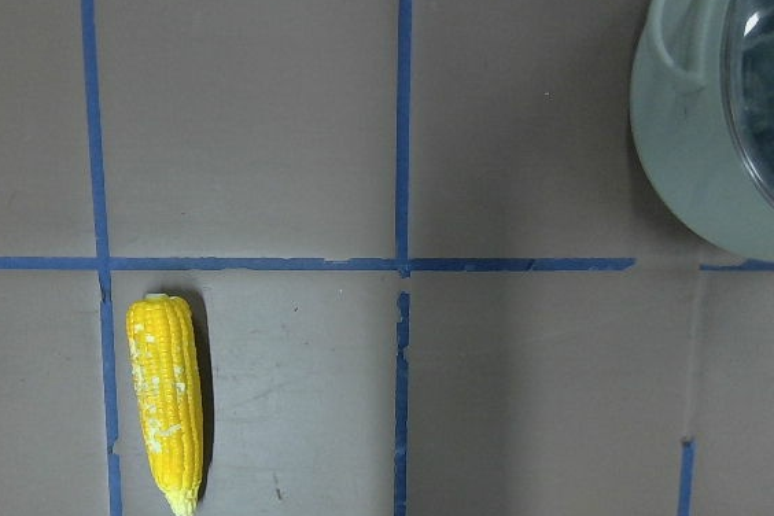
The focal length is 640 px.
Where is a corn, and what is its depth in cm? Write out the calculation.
Position in the image: (165, 406)
Endpoints: (139, 411), (202, 404)
Size in pixels = √((202 − 139)² + (411 − 404)²) = 63 px
Actual size ≈ 4.7 cm
Distance = focal length × actual size / size in pixels = 640 × 4.7 / 63 = 47.7 cm
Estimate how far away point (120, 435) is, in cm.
53.0
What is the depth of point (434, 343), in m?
0.515
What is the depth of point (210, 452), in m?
0.532
